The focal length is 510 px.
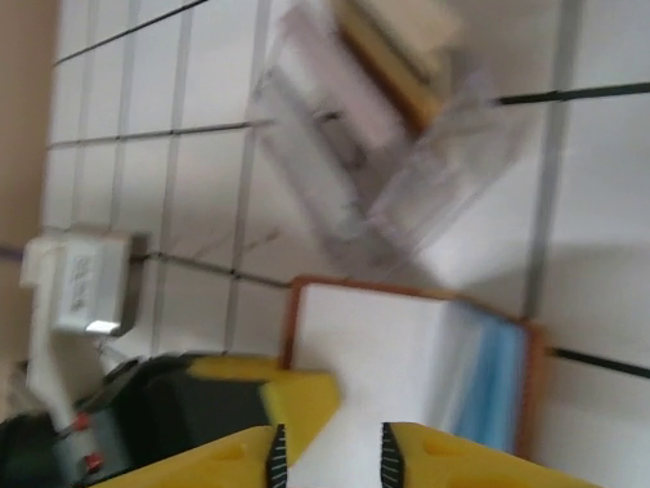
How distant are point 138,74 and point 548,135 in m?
0.381

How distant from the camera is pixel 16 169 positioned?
25.76 inches

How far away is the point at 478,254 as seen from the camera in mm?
222

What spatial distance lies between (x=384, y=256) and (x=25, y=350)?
62.4cm

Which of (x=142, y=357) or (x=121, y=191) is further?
(x=121, y=191)

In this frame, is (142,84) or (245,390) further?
(142,84)

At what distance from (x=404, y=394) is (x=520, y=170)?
0.350 feet

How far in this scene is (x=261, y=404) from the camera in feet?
0.648

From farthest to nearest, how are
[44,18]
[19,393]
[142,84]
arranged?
[44,18] → [19,393] → [142,84]

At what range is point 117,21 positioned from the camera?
0.501 metres

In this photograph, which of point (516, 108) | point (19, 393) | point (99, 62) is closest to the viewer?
point (516, 108)

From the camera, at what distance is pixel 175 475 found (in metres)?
0.070

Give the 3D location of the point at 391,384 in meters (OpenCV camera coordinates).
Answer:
(0.029, 0.061, 0.220)

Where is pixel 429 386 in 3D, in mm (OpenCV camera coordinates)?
(45, 61, 215)

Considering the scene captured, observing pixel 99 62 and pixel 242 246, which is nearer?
pixel 242 246

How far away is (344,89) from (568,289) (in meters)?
0.117

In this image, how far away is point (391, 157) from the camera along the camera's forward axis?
0.615 ft

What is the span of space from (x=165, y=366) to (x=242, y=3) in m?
0.260

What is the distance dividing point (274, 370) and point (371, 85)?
0.410ft

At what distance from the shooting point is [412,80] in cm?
17.4

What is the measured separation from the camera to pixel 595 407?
0.185m

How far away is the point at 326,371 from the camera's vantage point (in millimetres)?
228

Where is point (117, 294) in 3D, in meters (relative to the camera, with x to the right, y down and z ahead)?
(-0.080, 0.019, 0.195)
